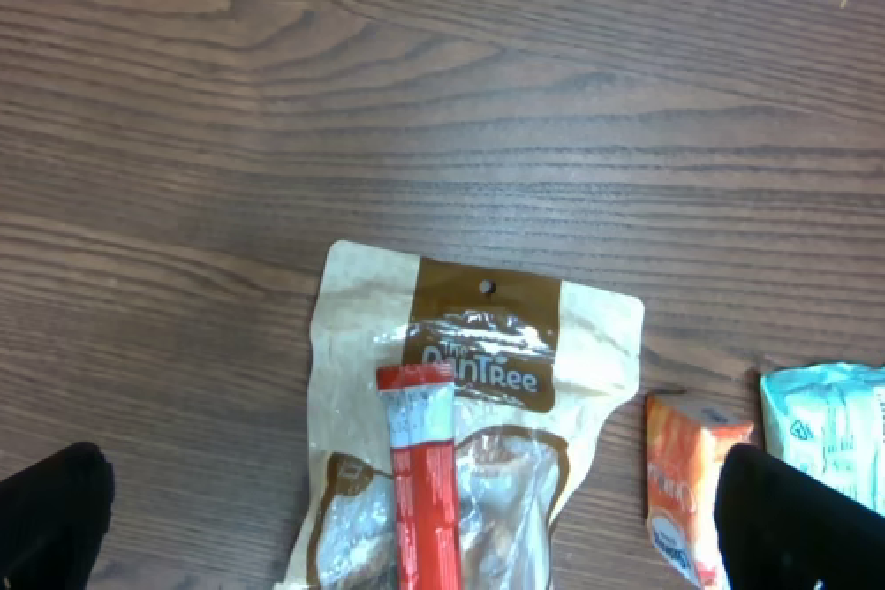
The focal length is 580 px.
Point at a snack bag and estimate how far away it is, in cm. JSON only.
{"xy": [536, 336], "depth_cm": 26.5}
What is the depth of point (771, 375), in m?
0.280
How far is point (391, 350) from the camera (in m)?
0.258
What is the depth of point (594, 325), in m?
0.274
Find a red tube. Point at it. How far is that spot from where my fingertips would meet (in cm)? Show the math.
Where the fingertips would meet: at (401, 476), depth: about 9.5 cm
Red tube: at (414, 385), depth: about 24.8 cm
Forward = object depth - fingertip depth = 24.8 - 9.5 = 15.3 cm
Right of the fingertips: about 0.4 cm
Down from the fingertips: about 1.5 cm
Distance = sqrt(forward^2 + right^2 + down^2) = sqrt(15.3^2 + 0.4^2 + 1.5^2) = 15.4 cm
